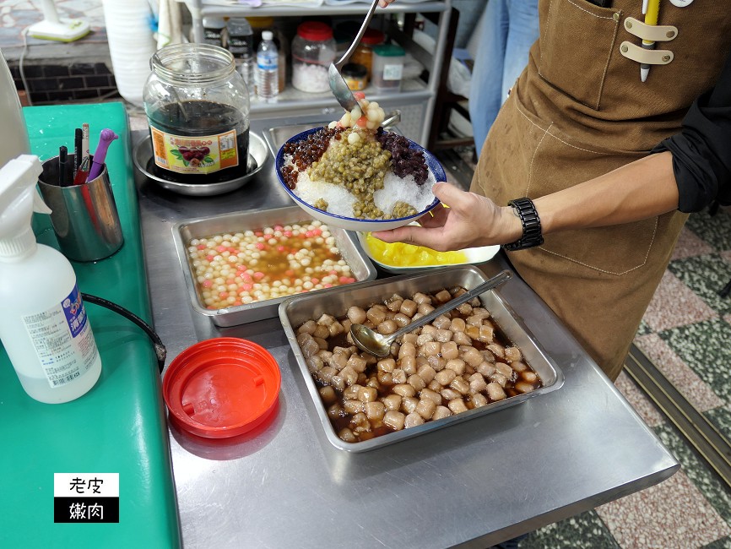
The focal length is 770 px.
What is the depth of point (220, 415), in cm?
89.0
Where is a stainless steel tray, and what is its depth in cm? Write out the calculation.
Location: (411, 286)
Opposite edges: (284, 329), (545, 352)
Apparent size = sqrt((545 - 284)^2 + (352 - 329)^2) = 262 px
Actual size: about 34.8 cm
Distance from the camera = focal length * actual size / apparent size = 770 * 34.8 / 262 = 102.3 cm
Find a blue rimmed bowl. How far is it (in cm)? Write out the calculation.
Location: (354, 220)
Opposite edges: (283, 187), (438, 200)
Apparent size = sqrt((438 - 283)^2 + (200 - 187)^2) = 156 px
Actual size: about 19.3 cm
Distance from the camera = focal length * actual size / apparent size = 770 * 19.3 / 156 = 95.3 cm
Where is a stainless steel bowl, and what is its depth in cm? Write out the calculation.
Location: (207, 187)
Opposite edges: (139, 171), (262, 165)
Apparent size = sqrt((262 - 139)^2 + (171 - 165)^2) = 123 px
Actual size: about 19.9 cm
Distance from the camera = focal length * actual size / apparent size = 770 * 19.9 / 123 = 124.6 cm
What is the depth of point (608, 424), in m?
0.952
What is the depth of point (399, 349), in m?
1.004
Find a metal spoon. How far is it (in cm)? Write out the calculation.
Location: (386, 341)
Opposite edges: (359, 346), (511, 275)
Apparent size = sqrt((511 - 359)^2 + (346 - 275)^2) = 168 px
Actual size: about 21.6 cm
Distance from the camera = focal length * actual size / apparent size = 770 * 21.6 / 168 = 99.0 cm
